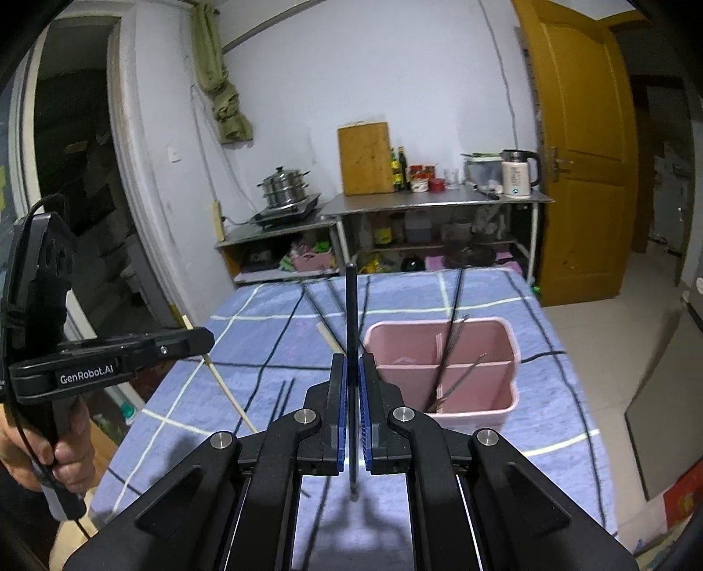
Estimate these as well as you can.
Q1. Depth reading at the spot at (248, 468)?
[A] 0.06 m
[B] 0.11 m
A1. [A]

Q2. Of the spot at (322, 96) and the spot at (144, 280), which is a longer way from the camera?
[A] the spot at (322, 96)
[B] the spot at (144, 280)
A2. [B]

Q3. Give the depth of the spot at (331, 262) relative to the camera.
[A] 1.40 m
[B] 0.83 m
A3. [A]

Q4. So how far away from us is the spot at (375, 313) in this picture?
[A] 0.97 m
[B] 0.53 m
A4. [B]

